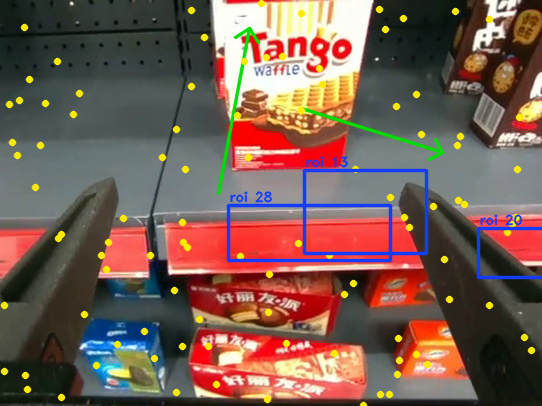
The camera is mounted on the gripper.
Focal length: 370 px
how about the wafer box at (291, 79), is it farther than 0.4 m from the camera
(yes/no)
no
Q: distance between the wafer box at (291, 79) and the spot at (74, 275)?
The distance is about 0.235 m.
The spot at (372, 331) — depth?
The depth is 0.659 m.
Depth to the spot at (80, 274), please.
It's about 0.088 m away.
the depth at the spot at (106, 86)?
Around 0.457 m.
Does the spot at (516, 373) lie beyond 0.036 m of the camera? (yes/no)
yes
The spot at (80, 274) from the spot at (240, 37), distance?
Close to 0.214 m.
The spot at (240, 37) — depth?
0.254 m.
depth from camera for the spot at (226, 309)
Maybe 0.630 m.
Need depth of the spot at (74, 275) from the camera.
Somewhere near 0.085 m.
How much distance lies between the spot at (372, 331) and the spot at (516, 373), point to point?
It comes to 0.627 m.
